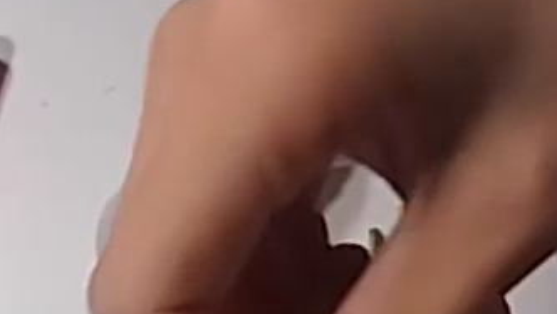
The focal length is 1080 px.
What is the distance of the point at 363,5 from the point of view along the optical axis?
5.54 inches

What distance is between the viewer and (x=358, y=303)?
157 millimetres

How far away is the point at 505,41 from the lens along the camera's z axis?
152mm

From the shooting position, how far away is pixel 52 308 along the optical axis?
32.2 centimetres

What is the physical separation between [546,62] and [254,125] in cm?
4.3

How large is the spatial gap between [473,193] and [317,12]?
35 millimetres

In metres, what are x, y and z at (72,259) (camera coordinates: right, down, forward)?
(-0.064, 0.032, 0.332)

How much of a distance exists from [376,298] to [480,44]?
3.8cm

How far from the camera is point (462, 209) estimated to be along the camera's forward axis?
154 mm

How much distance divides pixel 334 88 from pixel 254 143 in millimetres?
12

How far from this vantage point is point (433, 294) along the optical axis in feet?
0.506

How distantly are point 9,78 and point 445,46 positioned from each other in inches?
9.69

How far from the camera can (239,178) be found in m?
0.140

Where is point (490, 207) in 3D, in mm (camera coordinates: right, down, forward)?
(29, 7, 153)

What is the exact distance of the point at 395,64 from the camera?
0.143 meters

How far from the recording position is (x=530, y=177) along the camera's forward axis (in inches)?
5.99

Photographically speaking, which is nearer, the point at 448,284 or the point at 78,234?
the point at 448,284

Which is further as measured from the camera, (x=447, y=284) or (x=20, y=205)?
(x=20, y=205)

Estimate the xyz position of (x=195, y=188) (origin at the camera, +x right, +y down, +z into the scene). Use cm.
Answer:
(-1.1, 0.4, 14.1)

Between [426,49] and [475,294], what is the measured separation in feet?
0.114
